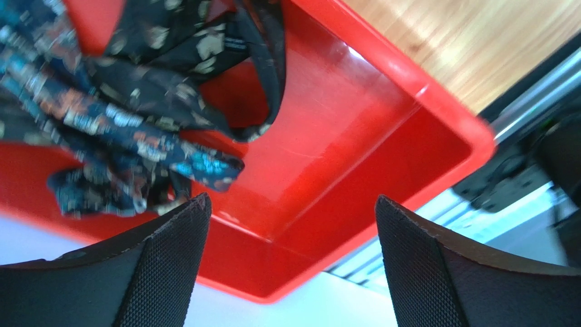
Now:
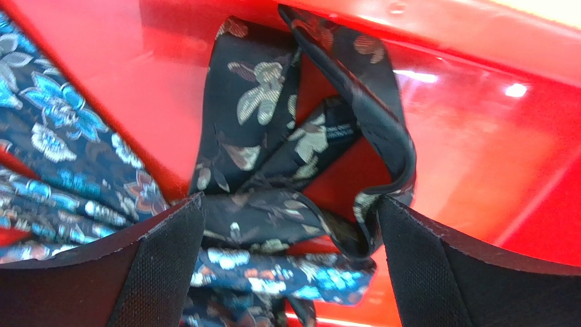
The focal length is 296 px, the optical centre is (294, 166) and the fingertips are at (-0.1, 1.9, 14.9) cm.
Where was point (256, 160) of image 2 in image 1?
[163, 43]
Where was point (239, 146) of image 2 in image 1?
[149, 24]
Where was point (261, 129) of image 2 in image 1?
[167, 13]
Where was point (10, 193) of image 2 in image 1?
out of view
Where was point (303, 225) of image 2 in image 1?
[194, 113]
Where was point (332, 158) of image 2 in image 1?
[226, 65]
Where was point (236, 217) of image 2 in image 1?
[137, 85]
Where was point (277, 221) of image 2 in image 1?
[172, 103]
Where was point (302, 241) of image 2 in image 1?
[191, 130]
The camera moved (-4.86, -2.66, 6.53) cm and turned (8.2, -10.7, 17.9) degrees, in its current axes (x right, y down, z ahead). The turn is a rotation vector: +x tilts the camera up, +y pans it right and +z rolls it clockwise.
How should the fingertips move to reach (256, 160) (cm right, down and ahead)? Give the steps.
In image 1: (163, 43)
Lens distortion: small
With the camera's turn undone = (163, 43) rotated by (-8.2, 10.7, -17.9) degrees = (206, 129)
Disparity in x = 206 − 256 = -50 px
Pixels from centre = 206 − 294 = -88 px
Depth = (focal length × move right − pixels from centre × move ahead) / disparity = (296 × (-4.86) − (-88) × 6.53) / (-50) = (-1438.56 − (-574.64)) / (-50) = -863.92 / (-50) = 17.3 cm
Right of the camera = (x − centre x) × depth / focal length = (256 − 294) × 17.3 / 296 = -2.2 cm
Down from the camera = (y − centre y) × depth / focal length = (160 − 166) × 17.3 / 296 = -0.4 cm
Offset = (right, down, depth) − fingertips = (-2.2, -0.4, 17.3) − (-0.1, 1.9, 14.9) = (-2.1, -2.3, 2.4) cm
Would closing now pinch that exact spot? no
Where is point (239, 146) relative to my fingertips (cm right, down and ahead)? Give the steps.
In image 1: (149, 24)
Lens distortion: small
With the camera's turn undone = (149, 24) rotated by (-8.2, 10.7, -17.9) degrees = (191, 118)
Disparity in x = 191 − 239 = -48 px
Pixels from centre = 191 − 294 = -103 px
Depth = (focal length × move right − pixels from centre × move ahead) / disparity = (296 × (-4.86) − (-103) × 6.53) / (-48) = (-1438.56 − (-672.59)) / (-48) = -765.97 / (-48) = 16.0 cm
Right of the camera = (x − centre x) × depth / focal length = (239 − 294) × 16.0 / 296 = -3.0 cm
Down from the camera = (y − centre y) × depth / focal length = (146 − 166) × 16.0 / 296 = -1.1 cm
Offset = (right, down, depth) − fingertips = (-3.0, -1.1, 16.0) − (-0.1, 1.9, 14.9) = (-2.9, -3.0, 1.1) cm
Would closing now pinch that exact spot? no
